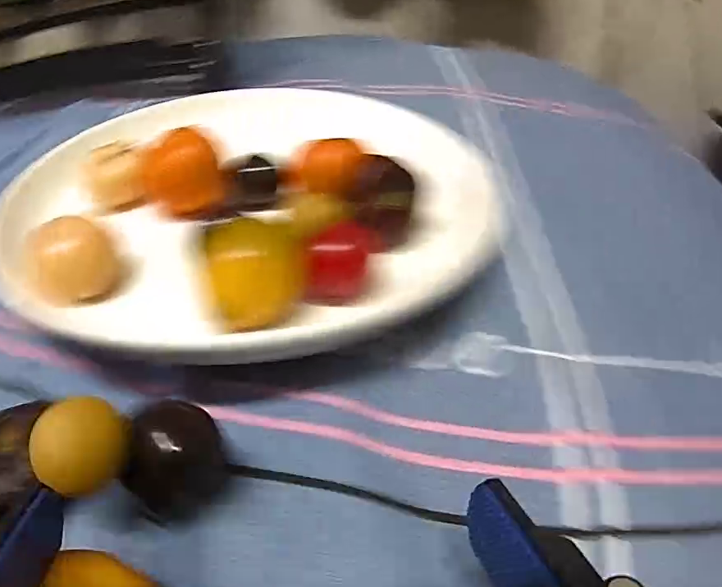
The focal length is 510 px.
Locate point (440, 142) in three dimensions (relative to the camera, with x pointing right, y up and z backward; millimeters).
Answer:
(49, 89, -287)

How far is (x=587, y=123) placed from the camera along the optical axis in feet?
1.237

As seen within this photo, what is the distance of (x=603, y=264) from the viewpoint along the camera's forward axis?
0.763 feet

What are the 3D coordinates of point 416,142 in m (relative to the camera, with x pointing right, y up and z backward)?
(0.036, 0.092, -0.298)

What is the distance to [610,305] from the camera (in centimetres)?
21.0

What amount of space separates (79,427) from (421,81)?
40.6 centimetres

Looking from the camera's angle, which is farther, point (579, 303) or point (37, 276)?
point (579, 303)

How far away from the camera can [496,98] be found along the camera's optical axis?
15.66 inches

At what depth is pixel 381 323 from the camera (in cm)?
16.7

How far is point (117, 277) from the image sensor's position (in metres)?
0.212

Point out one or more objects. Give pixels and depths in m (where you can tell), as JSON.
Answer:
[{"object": "yellow ball", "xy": [79, 446], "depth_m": 0.106}, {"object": "plate", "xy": [420, 268]}]

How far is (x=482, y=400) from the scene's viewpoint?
0.174 metres

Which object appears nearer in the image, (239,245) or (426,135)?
(239,245)

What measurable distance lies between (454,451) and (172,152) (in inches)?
7.46

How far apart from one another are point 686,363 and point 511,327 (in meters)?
0.084

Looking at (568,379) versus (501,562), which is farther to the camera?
(568,379)

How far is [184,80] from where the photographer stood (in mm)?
479

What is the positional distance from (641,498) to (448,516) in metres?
0.069
